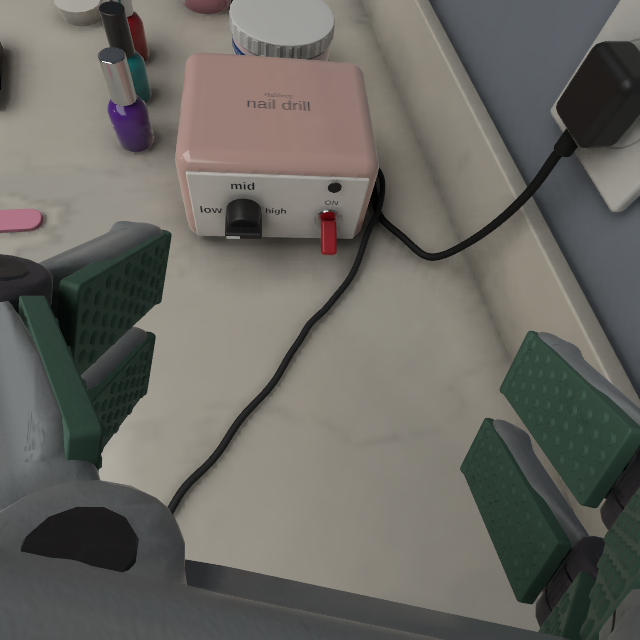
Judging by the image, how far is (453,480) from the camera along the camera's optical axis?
11.95 inches

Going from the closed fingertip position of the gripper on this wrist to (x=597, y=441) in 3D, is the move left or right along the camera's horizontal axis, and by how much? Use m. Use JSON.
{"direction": "right", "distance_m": 0.054}

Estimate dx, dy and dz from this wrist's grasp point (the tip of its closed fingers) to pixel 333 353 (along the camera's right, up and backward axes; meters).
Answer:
(0.007, -0.010, -0.208)

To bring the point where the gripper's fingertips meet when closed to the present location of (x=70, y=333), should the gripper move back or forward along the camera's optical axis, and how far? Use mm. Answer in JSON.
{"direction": "back", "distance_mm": 47}

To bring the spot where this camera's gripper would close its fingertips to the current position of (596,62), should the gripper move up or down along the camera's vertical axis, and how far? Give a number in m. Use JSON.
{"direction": "up", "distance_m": 0.138}

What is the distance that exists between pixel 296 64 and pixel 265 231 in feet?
0.422

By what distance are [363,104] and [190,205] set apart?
14.7cm

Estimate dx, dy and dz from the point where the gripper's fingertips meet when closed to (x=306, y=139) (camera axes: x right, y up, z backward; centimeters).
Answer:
(-1.2, 13.8, -18.7)

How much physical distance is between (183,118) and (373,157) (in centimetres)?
13.2

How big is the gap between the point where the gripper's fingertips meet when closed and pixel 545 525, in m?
0.062

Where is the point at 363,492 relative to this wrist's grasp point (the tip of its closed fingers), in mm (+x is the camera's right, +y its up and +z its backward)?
(25, -95, -165)

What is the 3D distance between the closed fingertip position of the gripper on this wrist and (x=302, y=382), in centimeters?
19.8

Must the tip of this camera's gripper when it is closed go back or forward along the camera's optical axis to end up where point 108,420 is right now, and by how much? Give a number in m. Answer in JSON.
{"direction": "back", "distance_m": 0.018}

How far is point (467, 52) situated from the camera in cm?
38.3

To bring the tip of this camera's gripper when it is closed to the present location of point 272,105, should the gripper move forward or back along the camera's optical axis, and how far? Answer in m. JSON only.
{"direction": "forward", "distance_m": 0.199}

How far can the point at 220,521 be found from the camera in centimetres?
27.6

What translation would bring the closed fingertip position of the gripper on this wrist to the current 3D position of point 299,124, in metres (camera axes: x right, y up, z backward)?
(-0.017, 0.150, -0.194)

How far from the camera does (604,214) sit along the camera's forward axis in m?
0.269

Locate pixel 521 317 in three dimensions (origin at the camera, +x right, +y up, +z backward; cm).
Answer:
(14.4, 0.2, -33.1)

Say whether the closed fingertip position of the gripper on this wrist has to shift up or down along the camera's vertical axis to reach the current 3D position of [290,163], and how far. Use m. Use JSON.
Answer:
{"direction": "up", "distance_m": 0.119}
